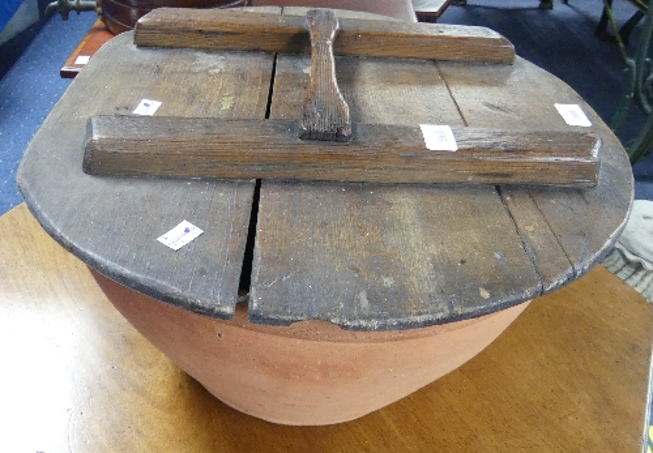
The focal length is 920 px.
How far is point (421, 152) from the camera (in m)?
0.757
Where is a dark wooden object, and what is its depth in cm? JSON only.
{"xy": [327, 222], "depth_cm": 71.7}
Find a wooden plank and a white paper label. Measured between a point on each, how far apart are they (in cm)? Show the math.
Wooden plank: at (331, 156), depth ≈ 74.6 cm
White paper label: at (180, 235), depth ≈ 69.7 cm
Gap in the image plane ≈ 13.1 cm
Depth gap = 74.6 - 69.7 = 4.9 cm
Total distance = sqrt(gap in the image plane^2 + depth gap^2) = sqrt(13.1^2 + 4.9^2) = 14.0 cm
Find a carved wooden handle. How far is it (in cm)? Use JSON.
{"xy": [324, 84], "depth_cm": 82.4}
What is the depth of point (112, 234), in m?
0.692
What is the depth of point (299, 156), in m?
0.745
